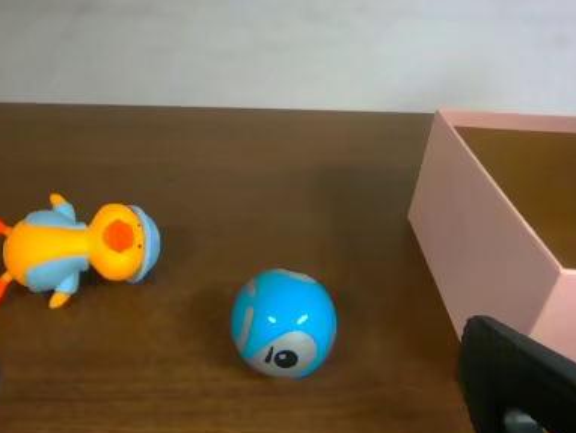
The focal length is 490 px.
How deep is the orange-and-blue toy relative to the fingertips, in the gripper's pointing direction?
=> About 18.8 cm.
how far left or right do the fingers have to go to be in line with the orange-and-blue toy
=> Left by 11.3 cm.
